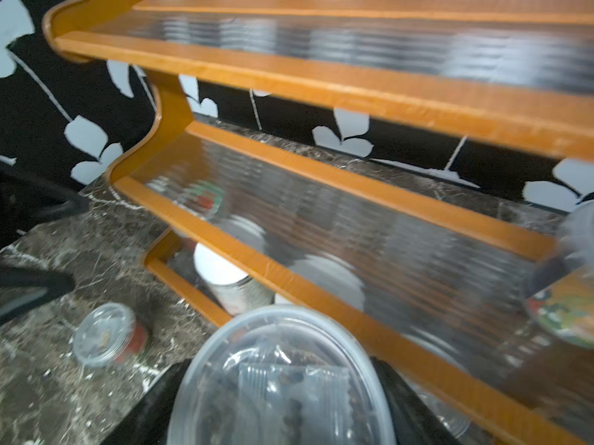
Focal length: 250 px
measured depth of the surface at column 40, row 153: 0.498 m
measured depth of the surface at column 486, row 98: 0.092 m
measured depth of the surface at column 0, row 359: 0.333 m
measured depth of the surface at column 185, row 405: 0.068 m
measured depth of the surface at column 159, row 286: 0.388 m
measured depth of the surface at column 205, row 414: 0.072 m
